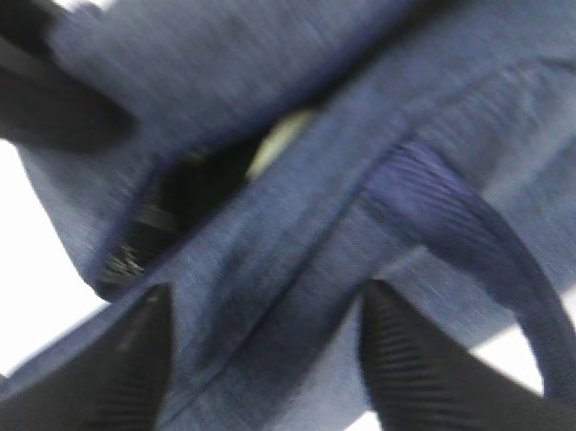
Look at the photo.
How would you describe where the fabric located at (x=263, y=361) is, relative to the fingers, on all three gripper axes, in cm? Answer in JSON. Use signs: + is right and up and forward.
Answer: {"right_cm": 0.0, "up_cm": -1.5, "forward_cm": -0.1}
